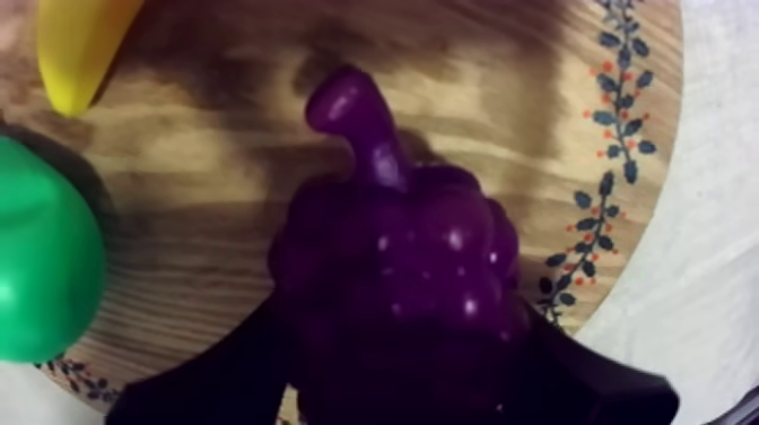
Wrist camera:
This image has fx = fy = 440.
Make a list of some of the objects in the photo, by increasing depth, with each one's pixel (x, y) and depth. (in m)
- yellow toy banana: [78, 41]; 0.088 m
- green plastic toy fruit: [52, 254]; 0.098 m
- round wooden board: [195, 147]; 0.134 m

